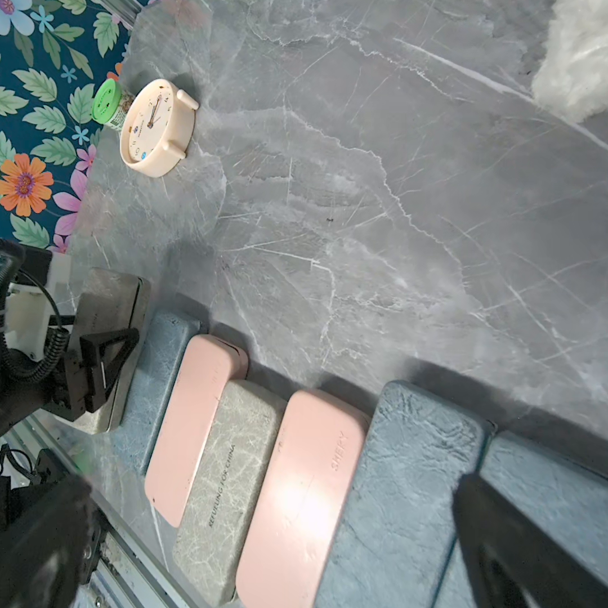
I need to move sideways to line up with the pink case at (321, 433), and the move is 4.7 cm right.
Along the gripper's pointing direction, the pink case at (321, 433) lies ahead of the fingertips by 14.4 cm.
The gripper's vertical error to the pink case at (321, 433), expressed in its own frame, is 13.3 cm down.
